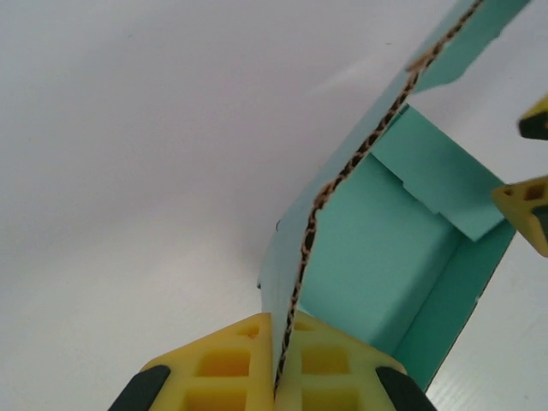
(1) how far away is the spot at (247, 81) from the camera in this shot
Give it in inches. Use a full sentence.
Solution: The estimated depth of the spot at (247, 81) from the camera is 11.4 inches.
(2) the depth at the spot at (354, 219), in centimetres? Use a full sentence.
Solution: Measured from the camera, the spot at (354, 219) is 25.8 centimetres away.
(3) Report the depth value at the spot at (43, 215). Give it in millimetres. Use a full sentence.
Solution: The spot at (43, 215) sits 235 millimetres from the camera.
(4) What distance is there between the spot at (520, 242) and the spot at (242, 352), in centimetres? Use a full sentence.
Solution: Measured point to point, the spot at (520, 242) and the spot at (242, 352) are 31.0 centimetres apart.
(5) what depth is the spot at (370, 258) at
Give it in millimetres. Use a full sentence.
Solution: The depth of the spot at (370, 258) is 255 millimetres.
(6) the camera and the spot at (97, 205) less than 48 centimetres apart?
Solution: yep
